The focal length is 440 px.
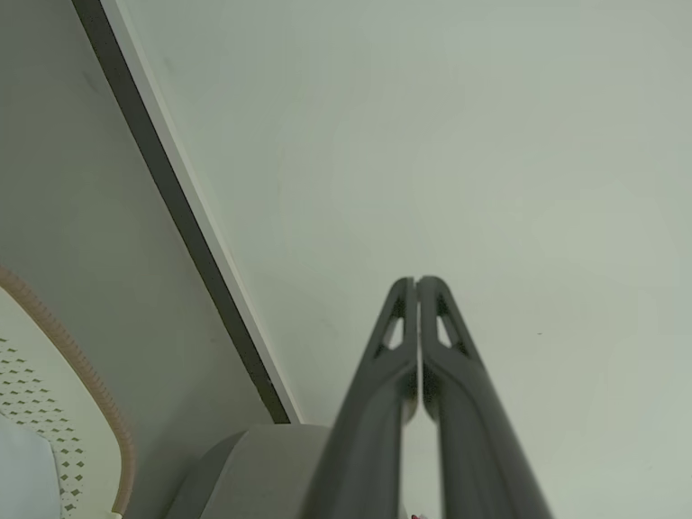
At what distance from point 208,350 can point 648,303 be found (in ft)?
2.645

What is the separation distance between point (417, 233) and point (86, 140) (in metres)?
0.493

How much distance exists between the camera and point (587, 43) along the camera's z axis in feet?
1.698

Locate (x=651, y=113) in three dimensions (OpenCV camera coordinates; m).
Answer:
(0.415, -0.200, 0.542)

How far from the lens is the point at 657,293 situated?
0.684 m

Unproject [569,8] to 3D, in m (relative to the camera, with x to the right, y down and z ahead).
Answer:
(0.276, -0.313, 0.503)

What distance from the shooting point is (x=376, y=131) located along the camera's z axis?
641 millimetres

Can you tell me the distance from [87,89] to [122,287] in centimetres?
28.3

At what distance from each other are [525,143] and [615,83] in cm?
13.8

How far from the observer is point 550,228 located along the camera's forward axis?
0.662 meters

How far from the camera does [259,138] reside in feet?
2.258

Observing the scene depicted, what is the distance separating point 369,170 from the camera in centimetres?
67.6

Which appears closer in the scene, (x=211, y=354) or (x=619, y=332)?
(x=619, y=332)

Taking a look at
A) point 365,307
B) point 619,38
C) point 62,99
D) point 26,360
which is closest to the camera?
point 26,360

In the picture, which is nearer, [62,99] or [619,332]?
[62,99]

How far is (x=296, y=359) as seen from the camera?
940mm

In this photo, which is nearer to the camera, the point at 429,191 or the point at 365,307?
the point at 429,191

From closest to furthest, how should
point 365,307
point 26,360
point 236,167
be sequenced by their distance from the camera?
point 26,360, point 236,167, point 365,307

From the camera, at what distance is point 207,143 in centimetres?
71.2

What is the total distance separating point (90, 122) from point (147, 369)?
1.221 feet

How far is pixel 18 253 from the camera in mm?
548

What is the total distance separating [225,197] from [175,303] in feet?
0.668

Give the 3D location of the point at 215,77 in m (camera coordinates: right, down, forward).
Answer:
(-0.183, -0.261, 0.650)
